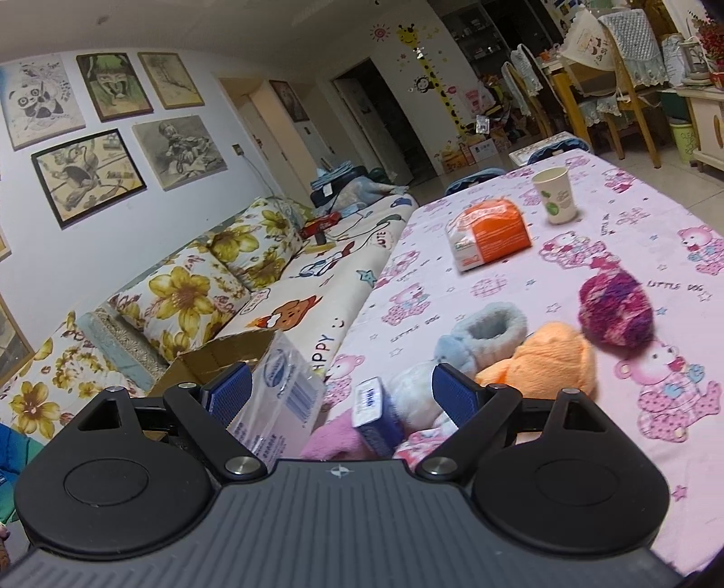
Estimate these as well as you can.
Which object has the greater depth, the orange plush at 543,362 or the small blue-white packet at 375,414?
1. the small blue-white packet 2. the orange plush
1
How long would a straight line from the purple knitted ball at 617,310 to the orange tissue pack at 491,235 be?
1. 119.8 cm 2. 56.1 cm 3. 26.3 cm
3
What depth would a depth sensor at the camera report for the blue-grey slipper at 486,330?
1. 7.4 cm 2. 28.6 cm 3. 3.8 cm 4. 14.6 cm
2
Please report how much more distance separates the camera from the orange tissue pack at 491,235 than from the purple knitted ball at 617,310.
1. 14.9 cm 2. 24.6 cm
2
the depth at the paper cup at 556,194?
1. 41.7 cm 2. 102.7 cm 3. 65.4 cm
1
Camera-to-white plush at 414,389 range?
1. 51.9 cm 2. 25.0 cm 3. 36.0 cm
2
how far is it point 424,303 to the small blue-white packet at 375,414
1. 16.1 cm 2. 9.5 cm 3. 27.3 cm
3
